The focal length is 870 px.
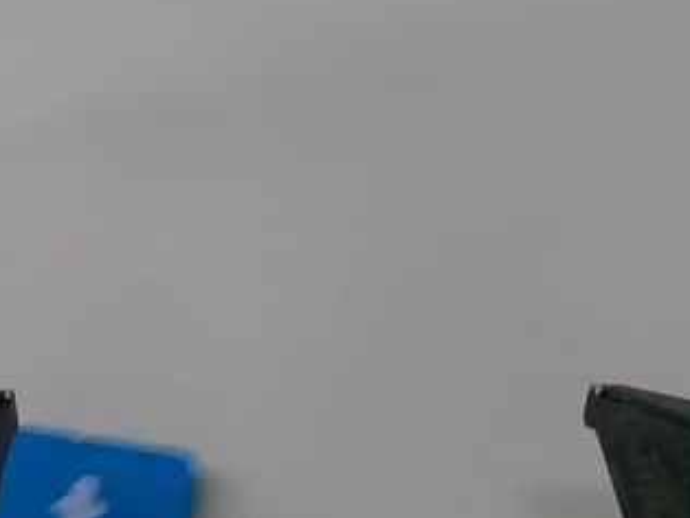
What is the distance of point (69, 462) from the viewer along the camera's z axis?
0.13 metres

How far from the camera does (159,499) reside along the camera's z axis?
0.13 meters

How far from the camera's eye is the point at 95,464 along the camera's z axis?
0.423ft

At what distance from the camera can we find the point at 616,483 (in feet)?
0.34
